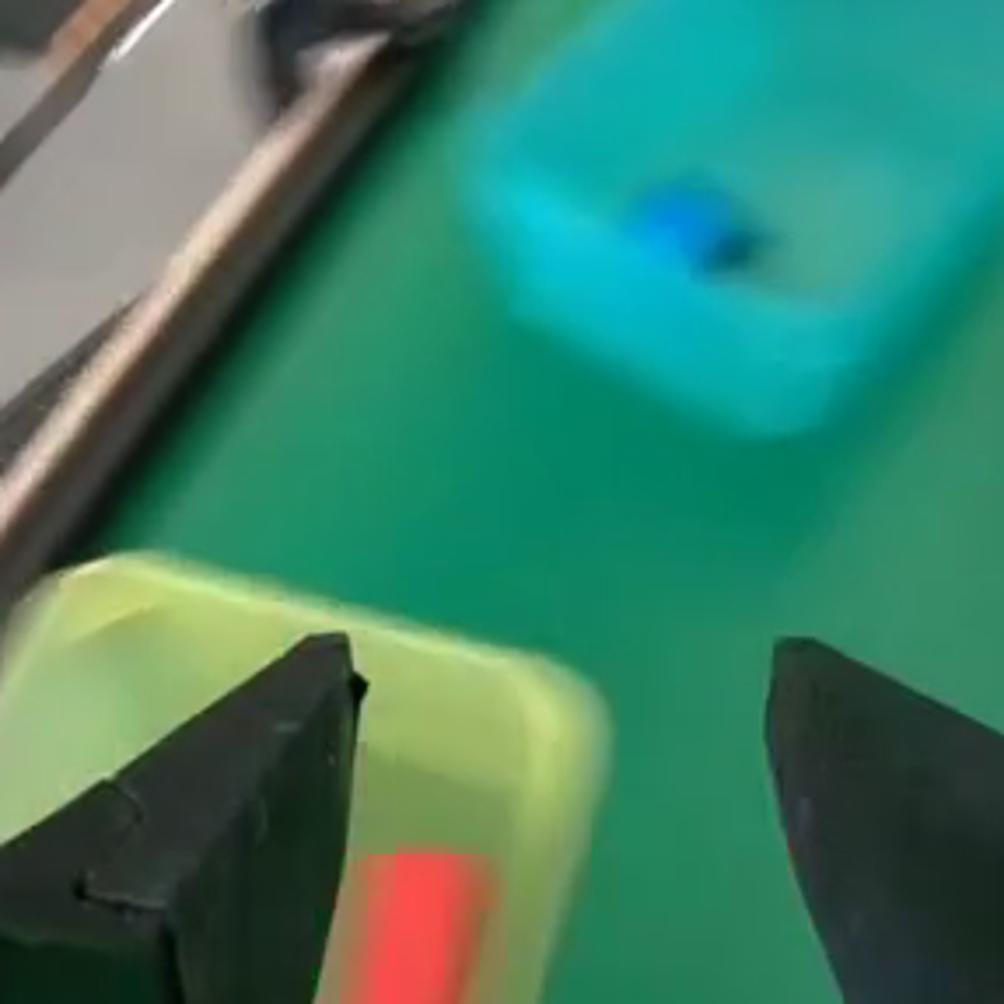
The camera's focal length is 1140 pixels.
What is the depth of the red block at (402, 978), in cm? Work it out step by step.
True size ≈ 2.7 cm
Opposite edges: (354, 972), (471, 988)
Apparent size = √((471 − 354)² + (988 − 972)²) = 118 px
Depth = focal length × true size / apparent size = 1140 × 2.7 / 118 = 26.1 cm
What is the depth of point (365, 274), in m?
0.390
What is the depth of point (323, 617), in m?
0.248
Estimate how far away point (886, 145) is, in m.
0.398
